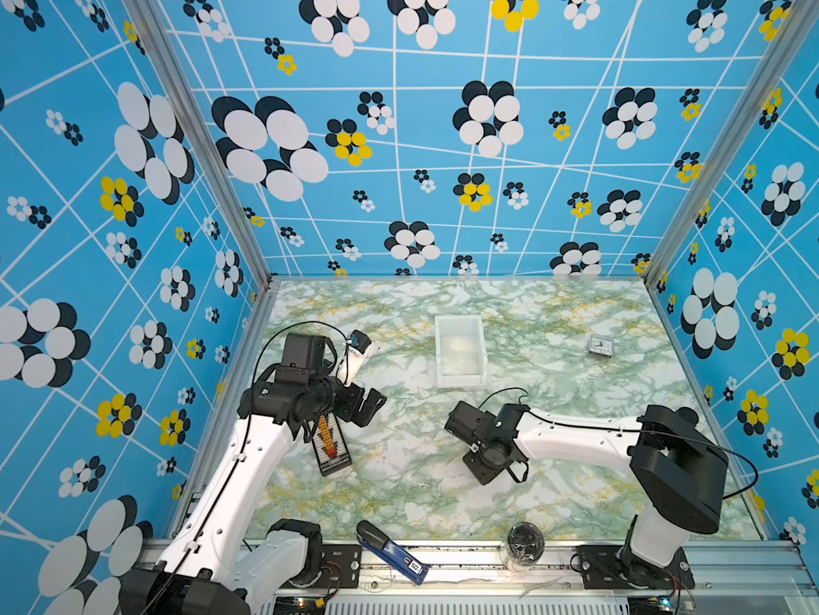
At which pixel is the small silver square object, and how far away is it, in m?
(600, 345), 1.042 m
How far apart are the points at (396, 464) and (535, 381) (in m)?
0.39
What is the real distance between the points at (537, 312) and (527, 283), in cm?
11.3
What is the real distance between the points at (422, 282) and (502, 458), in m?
0.69
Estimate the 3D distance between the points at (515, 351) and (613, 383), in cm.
25.0
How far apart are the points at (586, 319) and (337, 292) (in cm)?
72.1
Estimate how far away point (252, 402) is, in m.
0.53
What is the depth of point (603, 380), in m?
1.00
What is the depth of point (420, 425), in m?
0.93
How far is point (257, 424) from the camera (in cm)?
50.6
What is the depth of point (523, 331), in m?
1.10
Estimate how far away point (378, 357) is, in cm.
105.3
